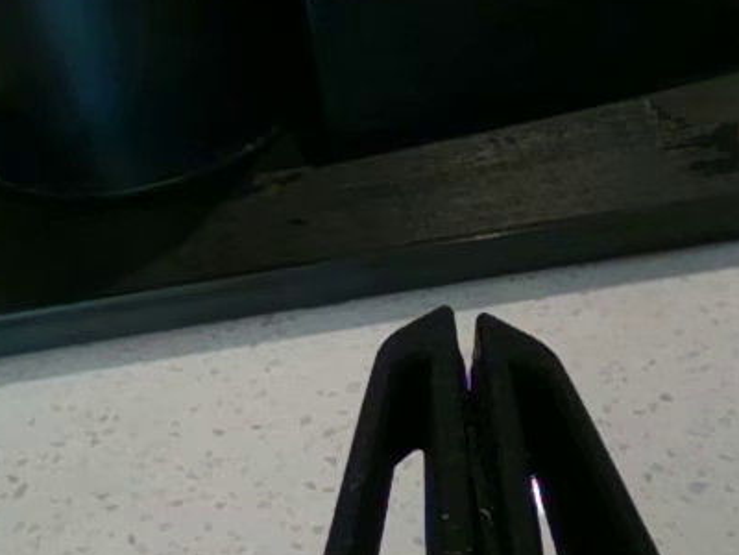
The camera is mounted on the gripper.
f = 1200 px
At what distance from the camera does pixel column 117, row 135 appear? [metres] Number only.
0.432
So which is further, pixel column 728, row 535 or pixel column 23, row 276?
pixel column 23, row 276
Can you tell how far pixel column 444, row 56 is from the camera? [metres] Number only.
0.454
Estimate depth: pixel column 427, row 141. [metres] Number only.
0.454
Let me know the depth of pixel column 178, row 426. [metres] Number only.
0.351
